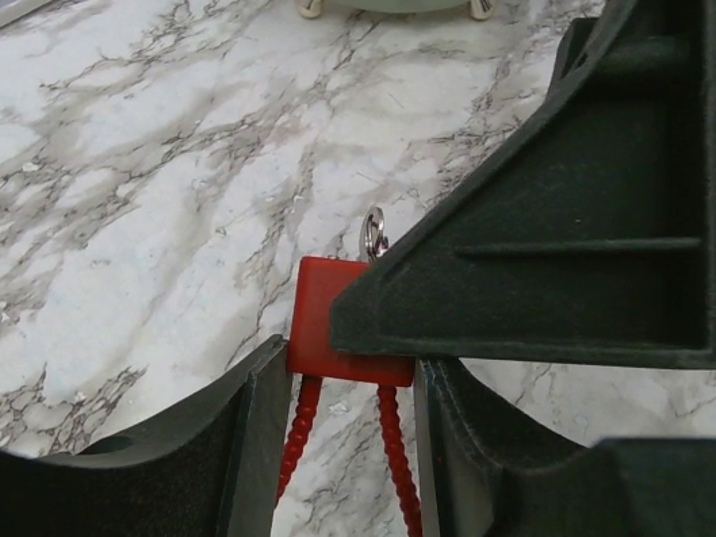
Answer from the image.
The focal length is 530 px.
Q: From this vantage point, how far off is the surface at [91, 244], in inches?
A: Approximately 14.0 in.
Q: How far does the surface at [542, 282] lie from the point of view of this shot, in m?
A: Roughly 0.117 m.
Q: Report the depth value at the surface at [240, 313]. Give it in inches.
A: That's 13.1 in.
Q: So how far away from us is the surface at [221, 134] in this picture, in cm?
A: Estimated at 40.5 cm.
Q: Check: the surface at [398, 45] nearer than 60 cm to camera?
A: Yes.
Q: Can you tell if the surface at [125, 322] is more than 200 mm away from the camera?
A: Yes.
